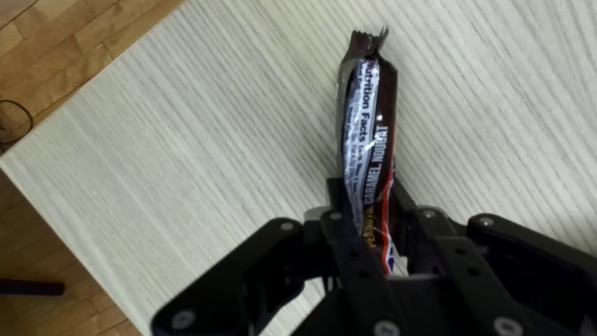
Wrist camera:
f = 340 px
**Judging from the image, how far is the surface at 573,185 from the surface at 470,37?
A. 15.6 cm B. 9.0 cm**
B

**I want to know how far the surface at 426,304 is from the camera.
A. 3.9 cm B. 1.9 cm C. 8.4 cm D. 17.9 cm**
C

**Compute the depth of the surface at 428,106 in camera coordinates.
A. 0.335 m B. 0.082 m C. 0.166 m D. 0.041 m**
C

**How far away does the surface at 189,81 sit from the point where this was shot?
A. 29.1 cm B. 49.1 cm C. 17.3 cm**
C

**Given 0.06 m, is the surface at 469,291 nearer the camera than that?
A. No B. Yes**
A

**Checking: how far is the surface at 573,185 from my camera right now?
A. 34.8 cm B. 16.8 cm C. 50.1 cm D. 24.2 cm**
B

